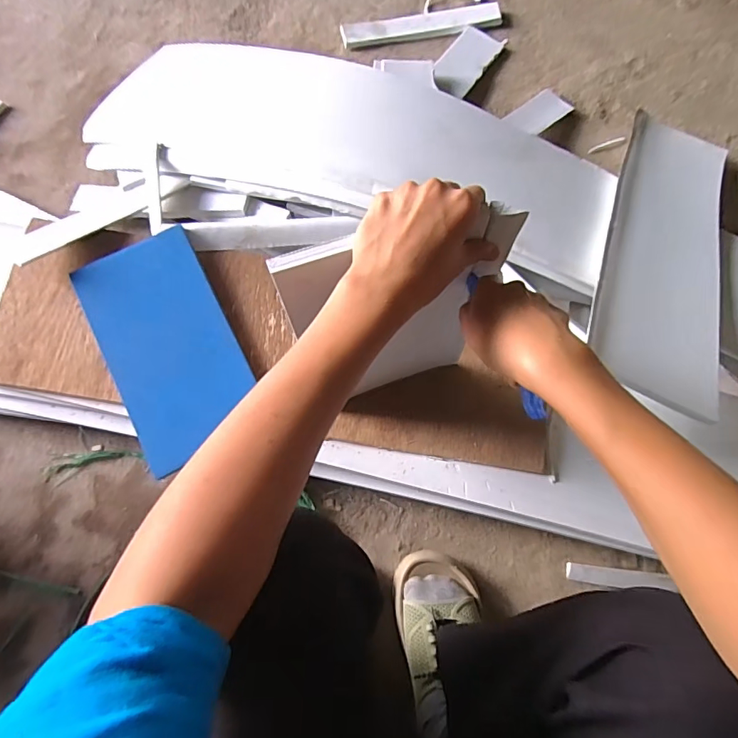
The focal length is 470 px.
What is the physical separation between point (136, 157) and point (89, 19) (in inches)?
16.71

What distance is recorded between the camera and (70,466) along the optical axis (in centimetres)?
63.1

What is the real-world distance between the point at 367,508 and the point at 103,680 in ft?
1.526

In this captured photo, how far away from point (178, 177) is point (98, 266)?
182 millimetres

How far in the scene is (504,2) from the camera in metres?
0.873

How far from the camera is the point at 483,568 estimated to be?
59.8 cm

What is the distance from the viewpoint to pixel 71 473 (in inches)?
24.83

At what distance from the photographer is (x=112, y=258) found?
1.924 feet

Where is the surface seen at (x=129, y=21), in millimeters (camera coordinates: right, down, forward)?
(-452, -655, 886)

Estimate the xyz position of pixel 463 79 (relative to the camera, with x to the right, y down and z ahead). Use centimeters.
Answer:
(15.9, -48.9, 79.4)

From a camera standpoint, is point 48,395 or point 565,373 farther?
point 48,395

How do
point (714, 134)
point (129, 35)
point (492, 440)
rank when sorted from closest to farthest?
point (492, 440) < point (714, 134) < point (129, 35)

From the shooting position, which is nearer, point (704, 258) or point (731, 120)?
point (704, 258)

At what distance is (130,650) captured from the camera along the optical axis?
177 mm

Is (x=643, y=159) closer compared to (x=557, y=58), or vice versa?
(x=643, y=159)

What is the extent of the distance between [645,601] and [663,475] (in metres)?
0.074

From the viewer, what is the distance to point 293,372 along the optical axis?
0.833 ft

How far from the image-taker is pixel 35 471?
2.075 feet

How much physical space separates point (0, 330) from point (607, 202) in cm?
83.0

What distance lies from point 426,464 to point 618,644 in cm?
31.8

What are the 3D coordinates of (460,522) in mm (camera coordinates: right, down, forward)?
(119, 200, 614)

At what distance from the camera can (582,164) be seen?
70.4 cm

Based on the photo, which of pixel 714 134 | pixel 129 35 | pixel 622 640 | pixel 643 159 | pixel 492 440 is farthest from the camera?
pixel 129 35
